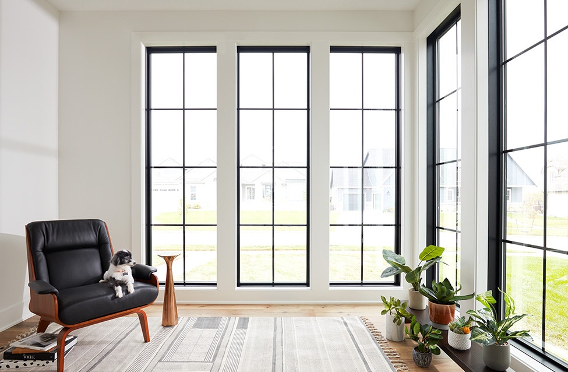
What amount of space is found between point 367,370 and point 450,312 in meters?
0.70

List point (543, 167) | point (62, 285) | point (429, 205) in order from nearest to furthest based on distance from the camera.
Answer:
point (543, 167) < point (62, 285) < point (429, 205)

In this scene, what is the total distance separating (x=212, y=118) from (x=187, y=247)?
1.41m

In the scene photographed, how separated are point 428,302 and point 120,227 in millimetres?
2999

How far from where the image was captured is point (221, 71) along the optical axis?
146 inches

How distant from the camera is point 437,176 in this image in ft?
11.3

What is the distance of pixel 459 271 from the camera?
2.94 m

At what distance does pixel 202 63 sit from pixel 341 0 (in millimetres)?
1549

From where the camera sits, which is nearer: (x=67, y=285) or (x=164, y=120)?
(x=67, y=285)

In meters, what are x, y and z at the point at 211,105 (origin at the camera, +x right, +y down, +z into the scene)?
(-0.78, -0.85, 3.84)

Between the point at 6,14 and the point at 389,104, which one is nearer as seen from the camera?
the point at 6,14

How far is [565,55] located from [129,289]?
3.11 m

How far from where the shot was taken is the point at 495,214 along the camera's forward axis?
2514mm

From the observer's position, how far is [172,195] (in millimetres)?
3848

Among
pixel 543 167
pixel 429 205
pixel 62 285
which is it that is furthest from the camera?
pixel 429 205

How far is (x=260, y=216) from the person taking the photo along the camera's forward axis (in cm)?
384

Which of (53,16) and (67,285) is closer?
(67,285)

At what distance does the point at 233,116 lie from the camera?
12.1ft

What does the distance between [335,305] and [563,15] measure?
9.64ft

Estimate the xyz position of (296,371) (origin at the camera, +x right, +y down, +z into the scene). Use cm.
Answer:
(8, 120, 232)

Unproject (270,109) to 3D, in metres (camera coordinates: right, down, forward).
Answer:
(-0.14, -0.82, 3.84)

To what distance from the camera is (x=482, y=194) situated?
2.52m

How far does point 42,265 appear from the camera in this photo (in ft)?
8.80
